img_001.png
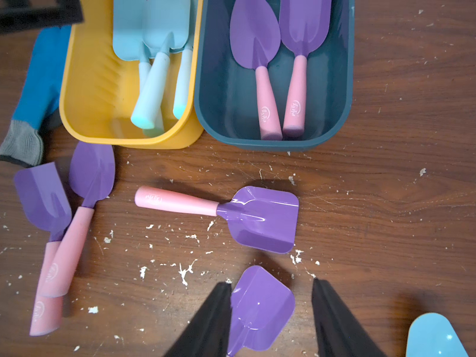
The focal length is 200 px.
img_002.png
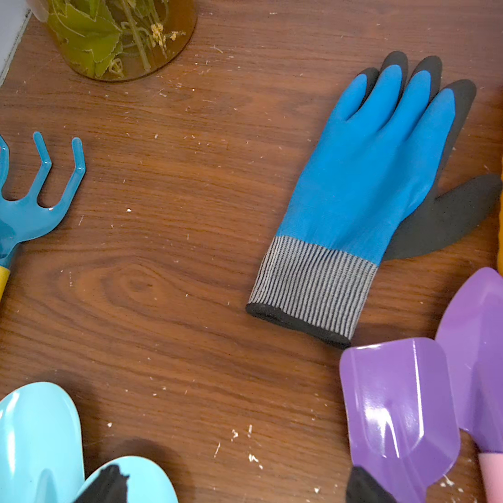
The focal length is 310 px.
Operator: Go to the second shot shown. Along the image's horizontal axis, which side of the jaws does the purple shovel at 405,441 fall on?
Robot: right
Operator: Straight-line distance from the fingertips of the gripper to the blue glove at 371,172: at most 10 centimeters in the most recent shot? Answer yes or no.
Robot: No.
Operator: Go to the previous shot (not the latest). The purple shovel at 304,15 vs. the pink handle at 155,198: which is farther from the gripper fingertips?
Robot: purple shovel
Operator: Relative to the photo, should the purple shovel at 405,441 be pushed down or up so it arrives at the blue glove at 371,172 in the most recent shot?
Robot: up
